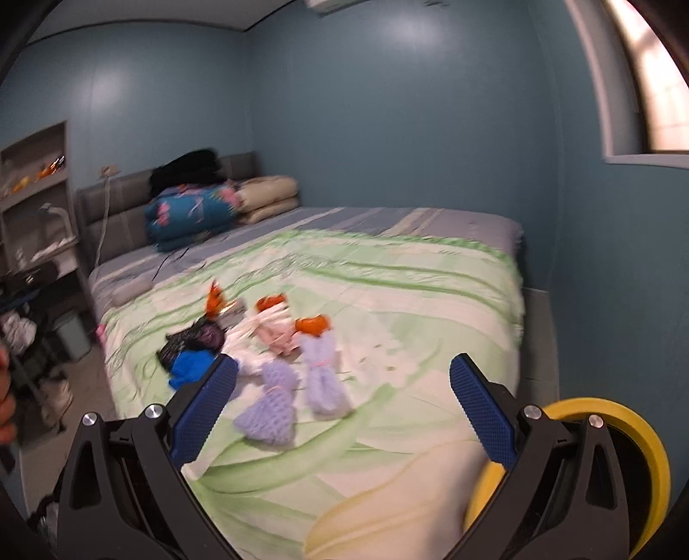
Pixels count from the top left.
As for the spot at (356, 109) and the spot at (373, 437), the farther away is the spot at (356, 109).
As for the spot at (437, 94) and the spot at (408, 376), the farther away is the spot at (437, 94).
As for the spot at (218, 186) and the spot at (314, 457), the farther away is the spot at (218, 186).
